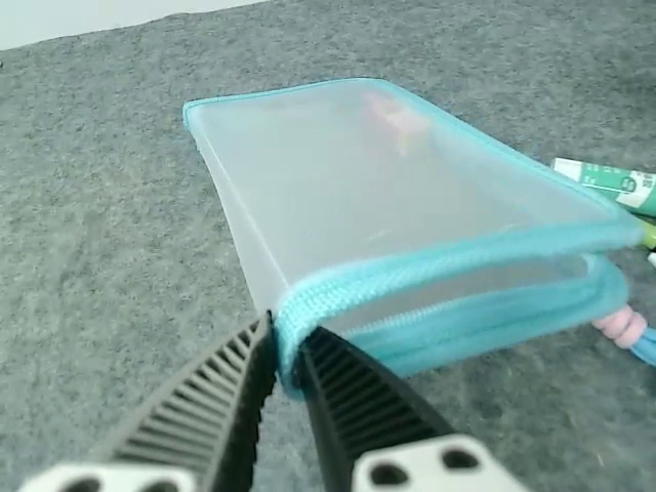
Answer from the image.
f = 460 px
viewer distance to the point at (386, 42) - 11.5 in.
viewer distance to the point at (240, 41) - 12.7 in.
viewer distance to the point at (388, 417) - 3.3 in.
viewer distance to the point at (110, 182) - 10.3 in.
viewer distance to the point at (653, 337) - 6.7 in.
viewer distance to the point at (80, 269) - 9.2 in.
